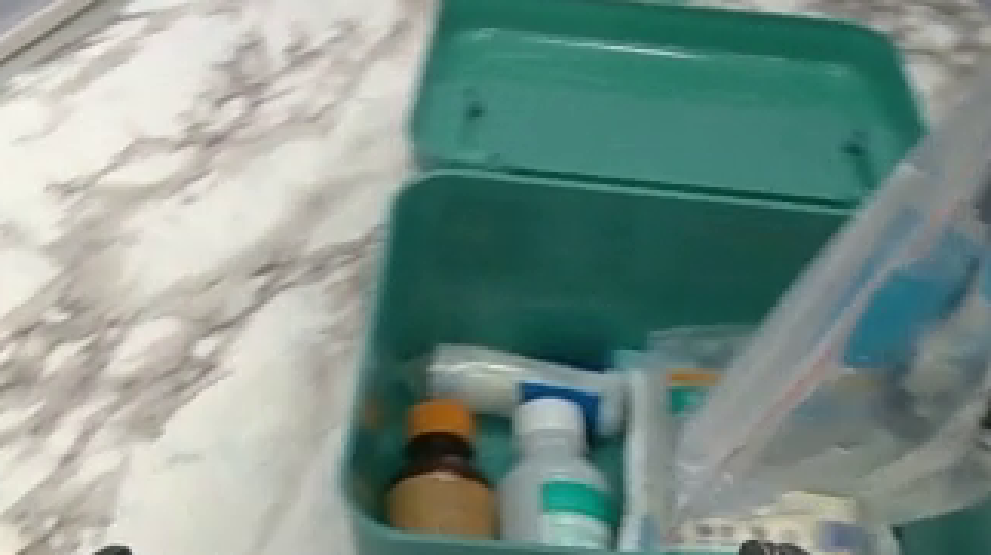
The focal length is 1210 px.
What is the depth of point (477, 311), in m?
0.513
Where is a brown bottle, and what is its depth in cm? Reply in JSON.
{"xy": [437, 495], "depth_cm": 46.5}
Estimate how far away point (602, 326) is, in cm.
51.7
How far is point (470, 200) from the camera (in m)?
0.460
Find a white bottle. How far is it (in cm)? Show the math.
Location: (553, 495)
Endpoints: (507, 475), (602, 475)
Size in the image = 602 − 507 = 95 px
True size ≈ 3.8 cm
Distance from the camera = focal length × true size / size in the image = 1210 × 3.8 / 95 = 48.4 cm
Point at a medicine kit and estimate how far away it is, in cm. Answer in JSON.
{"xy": [581, 234], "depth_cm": 47.3}
